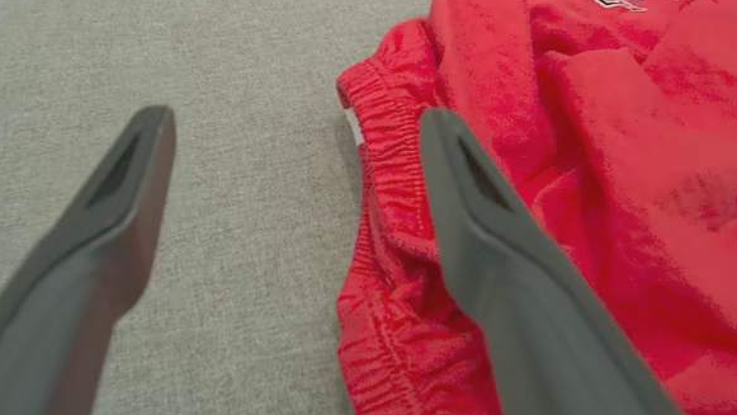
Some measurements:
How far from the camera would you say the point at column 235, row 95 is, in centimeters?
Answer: The point at column 235, row 95 sits 27.4 centimeters from the camera.
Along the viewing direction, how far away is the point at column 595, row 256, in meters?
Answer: From the viewpoint of this photo, the point at column 595, row 256 is 0.213 meters away.
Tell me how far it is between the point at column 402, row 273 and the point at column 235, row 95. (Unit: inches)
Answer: The distance of the point at column 402, row 273 from the point at column 235, row 95 is about 5.0 inches.
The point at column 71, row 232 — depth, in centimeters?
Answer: The depth of the point at column 71, row 232 is 7.6 centimeters.
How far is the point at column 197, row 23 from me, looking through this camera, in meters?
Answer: The point at column 197, row 23 has a depth from the camera of 0.316 meters.
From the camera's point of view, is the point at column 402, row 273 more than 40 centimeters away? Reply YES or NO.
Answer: NO
